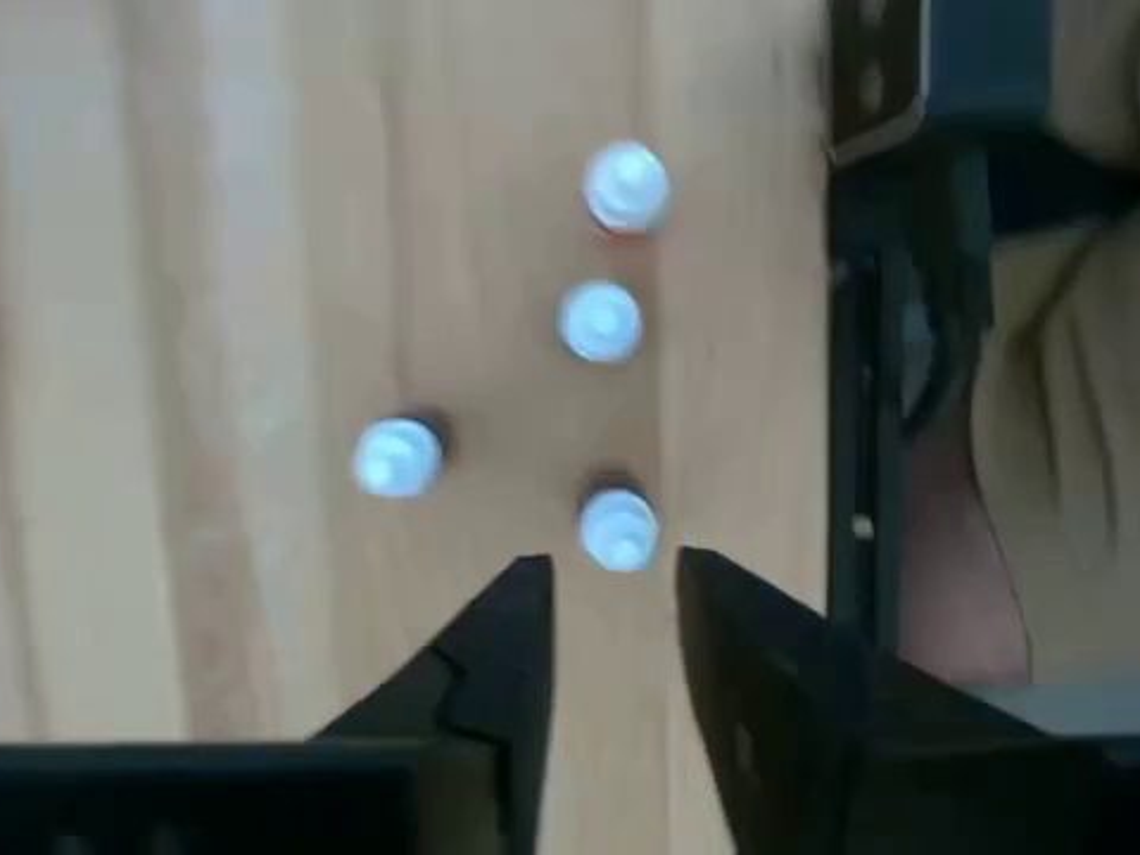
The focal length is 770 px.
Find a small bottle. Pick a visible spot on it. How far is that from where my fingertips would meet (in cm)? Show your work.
Where the fingertips would meet: at (609, 571), depth ≈ 11.0 cm
Small bottle: at (623, 174), depth ≈ 16.1 cm
Forward = object depth - fingertip depth = 16.1 - 11.0 = 5.1 cm
Right of the fingertips ≈ 0.8 cm
Down from the fingertips ≈ -7.4 cm
Straight-line distance = √(forward² + right² + down²) = √(5.1² + 0.8² + (-7.4)²) = 9.0 cm
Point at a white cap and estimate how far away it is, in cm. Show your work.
Position in the image: (618, 523)
Opposite edges: (580, 530), (659, 530)
Span in the image = 659 - 580 = 79 px
True span ≈ 1.8 cm
Distance from the camera = focal length · true span / span in the image = 770 · 1.8 / 79 = 17.5 cm
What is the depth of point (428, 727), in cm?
6.0
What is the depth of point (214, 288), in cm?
20.3
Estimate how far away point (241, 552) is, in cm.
21.3
